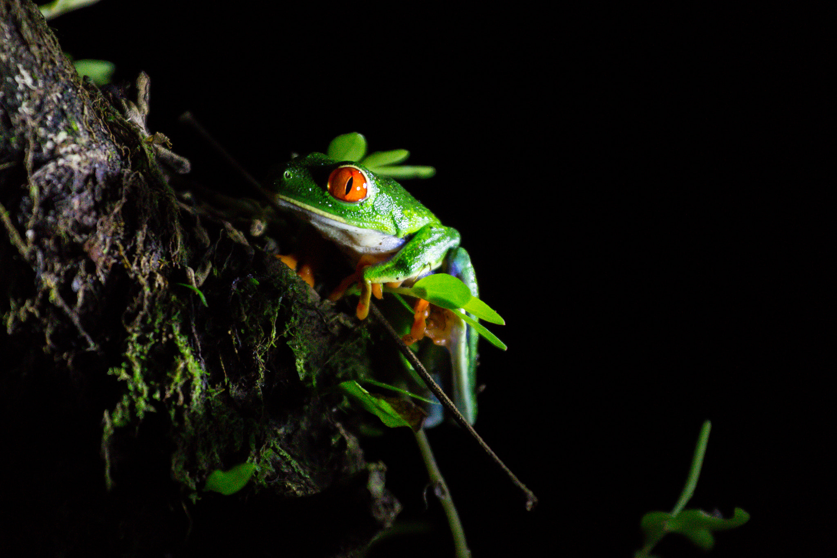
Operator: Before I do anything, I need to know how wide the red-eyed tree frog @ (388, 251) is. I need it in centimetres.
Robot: ~2.0 cm.
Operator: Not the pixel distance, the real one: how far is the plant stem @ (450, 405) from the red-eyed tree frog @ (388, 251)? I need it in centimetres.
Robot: ~2.6 cm.
